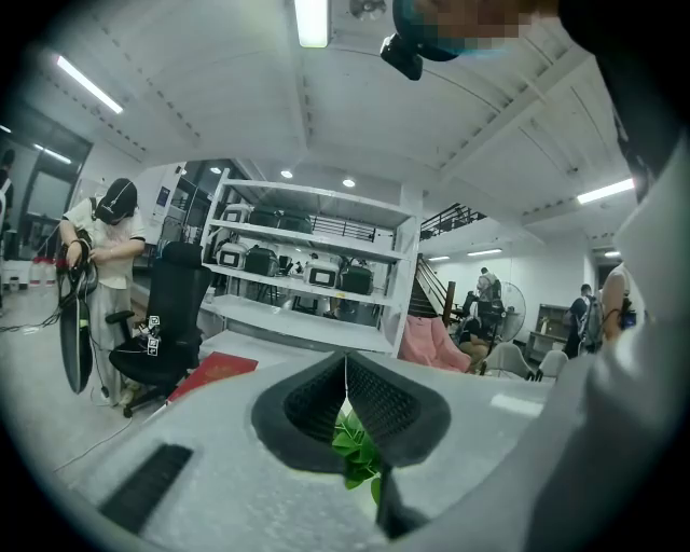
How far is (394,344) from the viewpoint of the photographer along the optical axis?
1.392 meters

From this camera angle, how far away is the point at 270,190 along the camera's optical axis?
54.17 inches

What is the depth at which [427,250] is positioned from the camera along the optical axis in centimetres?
580.2

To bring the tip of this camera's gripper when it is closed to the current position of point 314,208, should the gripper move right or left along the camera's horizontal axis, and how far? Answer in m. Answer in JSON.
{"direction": "left", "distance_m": 0.360}

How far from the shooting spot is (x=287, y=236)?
133.4 cm

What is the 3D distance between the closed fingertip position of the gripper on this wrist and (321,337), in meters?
1.343

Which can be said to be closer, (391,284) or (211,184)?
(391,284)

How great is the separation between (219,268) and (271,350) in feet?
3.489

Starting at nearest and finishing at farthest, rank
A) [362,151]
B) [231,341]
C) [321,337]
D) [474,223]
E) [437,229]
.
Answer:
[321,337], [231,341], [362,151], [474,223], [437,229]

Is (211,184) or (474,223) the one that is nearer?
(474,223)

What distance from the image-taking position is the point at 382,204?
1.410 metres

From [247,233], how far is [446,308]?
470.4 centimetres

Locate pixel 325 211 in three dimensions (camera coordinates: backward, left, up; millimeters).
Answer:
(-1825, 236, 712)

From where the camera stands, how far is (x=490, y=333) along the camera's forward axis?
6.221 feet

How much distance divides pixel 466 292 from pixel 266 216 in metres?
5.868

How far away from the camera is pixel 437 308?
481.5cm

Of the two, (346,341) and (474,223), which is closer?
(346,341)

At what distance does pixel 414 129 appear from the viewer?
1.439 m

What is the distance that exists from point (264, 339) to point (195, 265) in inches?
51.64

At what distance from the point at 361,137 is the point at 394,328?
93.00 inches

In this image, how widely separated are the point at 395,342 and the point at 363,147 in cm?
243.9

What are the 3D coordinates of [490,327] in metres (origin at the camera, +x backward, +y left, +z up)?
(-1.942, -2.227, -0.844)

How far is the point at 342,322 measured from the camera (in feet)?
6.125

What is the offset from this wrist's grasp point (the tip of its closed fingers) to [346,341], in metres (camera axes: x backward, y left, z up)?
(-1.257, -0.004, -0.554)

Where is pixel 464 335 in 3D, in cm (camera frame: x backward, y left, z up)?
(-223.3, -196.0, -104.7)

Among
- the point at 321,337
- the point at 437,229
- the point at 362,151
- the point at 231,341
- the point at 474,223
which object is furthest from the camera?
the point at 437,229

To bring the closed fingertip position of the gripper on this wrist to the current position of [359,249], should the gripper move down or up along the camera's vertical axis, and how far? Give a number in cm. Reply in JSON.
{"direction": "up", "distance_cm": 25.1}
